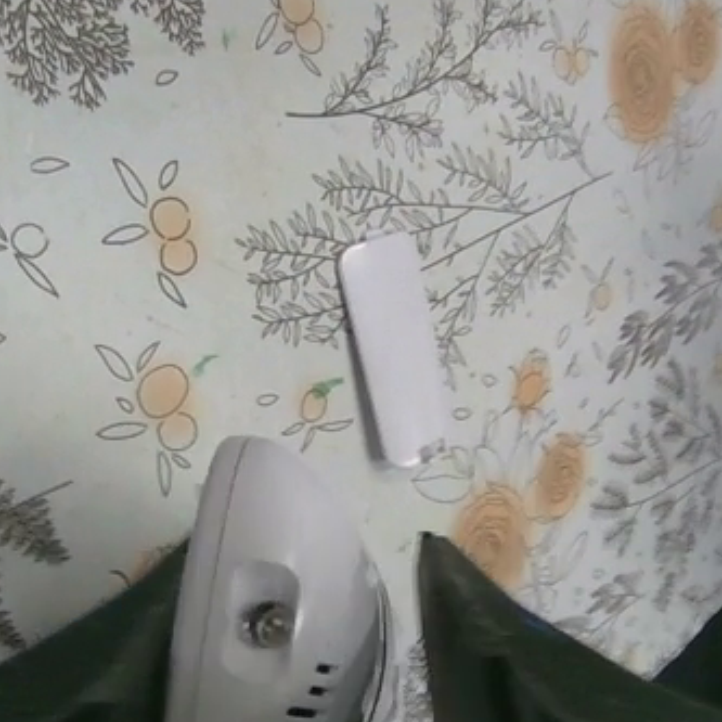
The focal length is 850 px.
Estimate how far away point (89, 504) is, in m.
0.177
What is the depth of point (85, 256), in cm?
16.9
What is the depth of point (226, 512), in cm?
8.8
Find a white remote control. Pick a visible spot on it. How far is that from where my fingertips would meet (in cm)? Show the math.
Where the fingertips would meet: at (322, 551), depth ≈ 14.9 cm
White remote control: at (382, 272), depth ≈ 22.0 cm
Ahead = object depth - fingertip depth = 22.0 - 14.9 = 7.1 cm
Right of the fingertips ≈ 1.5 cm
Down from the fingertips ≈ -6.3 cm
Total distance = sqrt(ahead^2 + right^2 + down^2) = sqrt(7.1^2 + 1.5^2 + (-6.3)^2) = 9.6 cm
